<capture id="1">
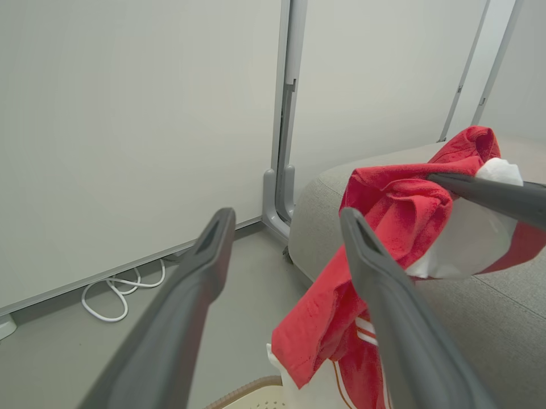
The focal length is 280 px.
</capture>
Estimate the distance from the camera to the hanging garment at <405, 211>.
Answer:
17.9 cm
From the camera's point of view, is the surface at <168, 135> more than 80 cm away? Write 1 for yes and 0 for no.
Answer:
0
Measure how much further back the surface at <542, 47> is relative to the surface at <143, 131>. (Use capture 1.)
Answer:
37.2 cm
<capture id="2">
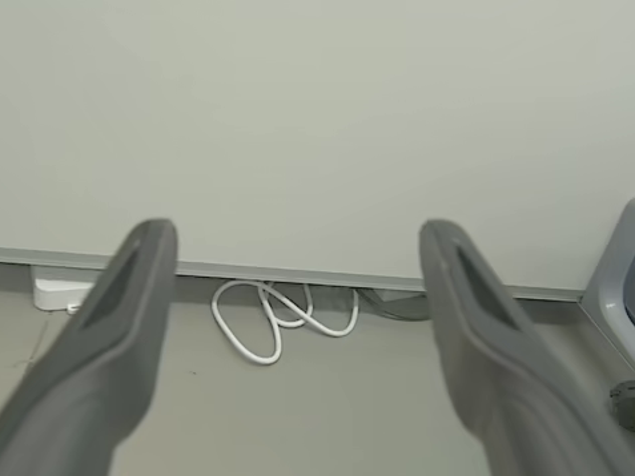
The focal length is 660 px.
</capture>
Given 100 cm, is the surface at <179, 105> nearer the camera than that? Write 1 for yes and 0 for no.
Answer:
1
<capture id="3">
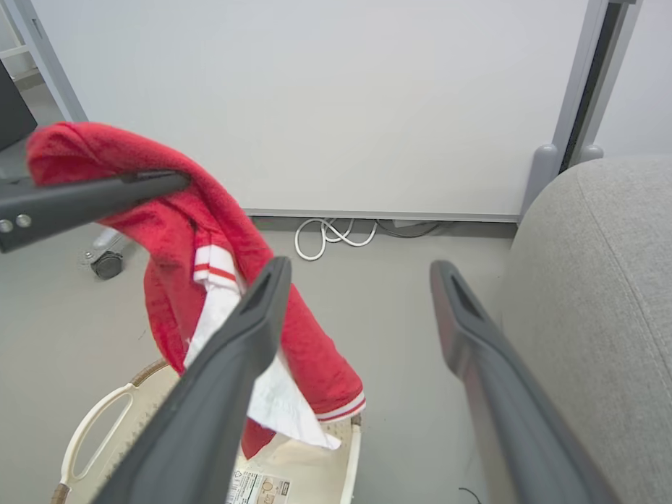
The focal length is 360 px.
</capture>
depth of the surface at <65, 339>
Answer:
72.0 cm
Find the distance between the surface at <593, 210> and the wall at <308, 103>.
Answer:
52.2 cm
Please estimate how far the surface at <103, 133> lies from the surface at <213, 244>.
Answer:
6.6 cm
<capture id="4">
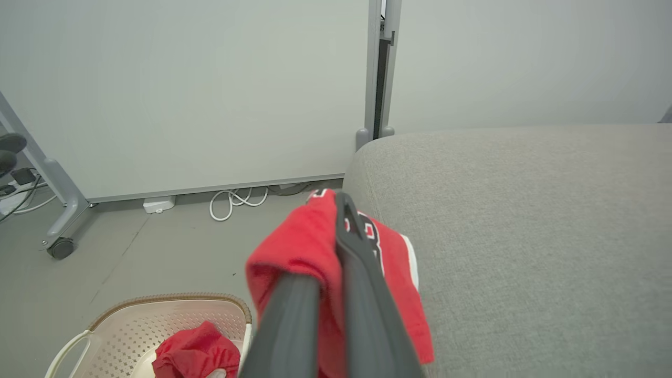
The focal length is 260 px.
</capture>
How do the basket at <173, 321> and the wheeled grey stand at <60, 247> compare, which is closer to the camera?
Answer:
the basket
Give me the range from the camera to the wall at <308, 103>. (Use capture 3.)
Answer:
67.1 cm
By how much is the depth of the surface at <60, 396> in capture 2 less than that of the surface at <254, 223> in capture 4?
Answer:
74.4 cm
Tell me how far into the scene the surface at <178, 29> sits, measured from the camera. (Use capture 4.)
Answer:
57.6 cm
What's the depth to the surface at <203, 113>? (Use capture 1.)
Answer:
65.5 cm
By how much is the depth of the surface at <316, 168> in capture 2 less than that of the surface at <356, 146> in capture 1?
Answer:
28.1 cm
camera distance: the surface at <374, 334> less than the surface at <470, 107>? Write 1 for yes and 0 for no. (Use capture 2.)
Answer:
0
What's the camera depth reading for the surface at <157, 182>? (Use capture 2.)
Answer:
74.4 cm
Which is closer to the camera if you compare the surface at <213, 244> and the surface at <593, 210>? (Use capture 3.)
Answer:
the surface at <213, 244>
